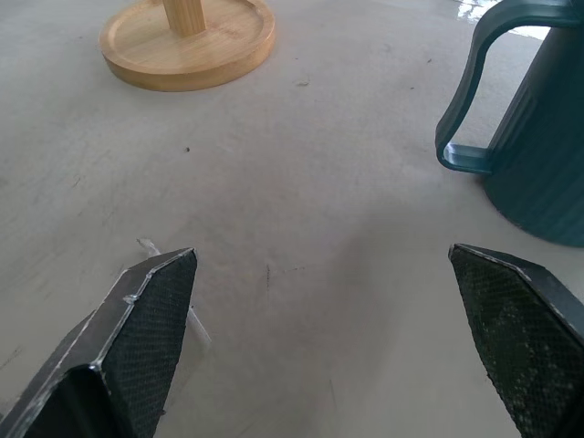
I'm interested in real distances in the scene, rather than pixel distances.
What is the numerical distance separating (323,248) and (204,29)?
0.199 metres

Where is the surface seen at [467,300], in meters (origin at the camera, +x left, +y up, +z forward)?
(-0.046, -0.021, 0.092)

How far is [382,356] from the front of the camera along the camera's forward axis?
5.01 inches

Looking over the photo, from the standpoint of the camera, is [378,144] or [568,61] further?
[378,144]

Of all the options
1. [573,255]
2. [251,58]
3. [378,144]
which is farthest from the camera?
[251,58]

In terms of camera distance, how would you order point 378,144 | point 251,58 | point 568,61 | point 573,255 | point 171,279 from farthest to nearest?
1. point 251,58
2. point 378,144
3. point 573,255
4. point 568,61
5. point 171,279

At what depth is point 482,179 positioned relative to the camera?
0.586 ft

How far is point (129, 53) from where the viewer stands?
0.245 meters

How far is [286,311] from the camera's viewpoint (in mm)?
141

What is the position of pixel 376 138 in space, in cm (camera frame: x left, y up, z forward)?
(-5.0, 4.5, 20.0)

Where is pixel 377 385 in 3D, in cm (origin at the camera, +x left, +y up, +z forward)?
(-3.1, -5.7, 12.2)

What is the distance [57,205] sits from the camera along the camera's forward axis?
0.587 feet

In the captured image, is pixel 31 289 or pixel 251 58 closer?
pixel 31 289

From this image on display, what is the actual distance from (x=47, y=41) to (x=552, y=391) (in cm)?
35.7

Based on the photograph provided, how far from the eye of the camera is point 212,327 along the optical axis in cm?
13.8

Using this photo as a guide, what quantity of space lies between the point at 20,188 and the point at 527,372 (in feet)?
0.740

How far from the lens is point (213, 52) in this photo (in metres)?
0.243

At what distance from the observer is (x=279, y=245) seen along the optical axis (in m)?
0.160

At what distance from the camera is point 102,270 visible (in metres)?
0.156

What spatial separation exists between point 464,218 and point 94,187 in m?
0.184

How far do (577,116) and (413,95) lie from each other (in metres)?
0.111

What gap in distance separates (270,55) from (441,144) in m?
0.145

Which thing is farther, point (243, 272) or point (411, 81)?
point (411, 81)
